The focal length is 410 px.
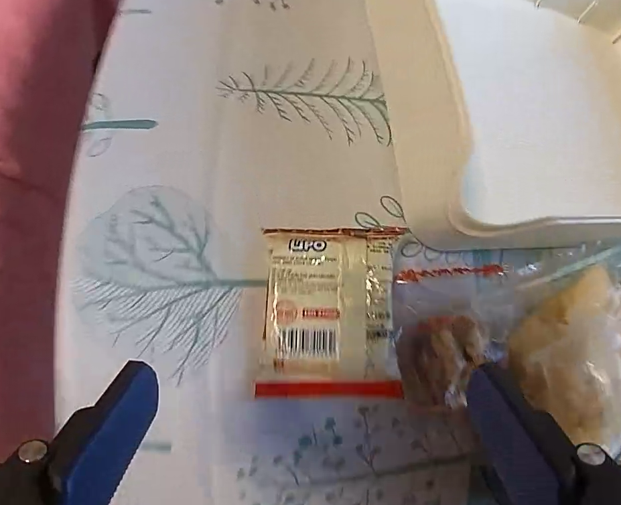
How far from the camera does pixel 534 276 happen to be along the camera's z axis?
217mm

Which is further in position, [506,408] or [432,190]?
[432,190]

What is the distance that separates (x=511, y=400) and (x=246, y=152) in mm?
178

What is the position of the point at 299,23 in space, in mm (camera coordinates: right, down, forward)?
(-7, -151, 241)

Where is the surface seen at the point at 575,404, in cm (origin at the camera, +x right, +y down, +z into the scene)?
(12.6, 7.1, 15.6)

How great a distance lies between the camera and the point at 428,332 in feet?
0.64

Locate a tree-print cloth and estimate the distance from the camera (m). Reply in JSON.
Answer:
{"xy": [203, 123], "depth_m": 0.215}

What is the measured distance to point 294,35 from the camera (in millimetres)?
238

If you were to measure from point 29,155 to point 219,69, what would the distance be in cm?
29.8

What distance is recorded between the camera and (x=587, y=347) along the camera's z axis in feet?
0.54

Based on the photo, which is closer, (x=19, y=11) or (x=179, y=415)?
(x=179, y=415)

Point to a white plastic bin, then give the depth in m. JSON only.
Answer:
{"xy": [565, 83], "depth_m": 0.277}

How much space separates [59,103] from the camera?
41.1 centimetres

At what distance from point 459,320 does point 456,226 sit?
0.169ft

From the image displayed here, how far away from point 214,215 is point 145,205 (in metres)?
0.04

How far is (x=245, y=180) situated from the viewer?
0.21 metres

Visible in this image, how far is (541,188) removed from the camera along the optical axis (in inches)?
9.64

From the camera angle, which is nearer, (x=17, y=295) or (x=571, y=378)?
(x=571, y=378)

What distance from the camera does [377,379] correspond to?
18.8 centimetres
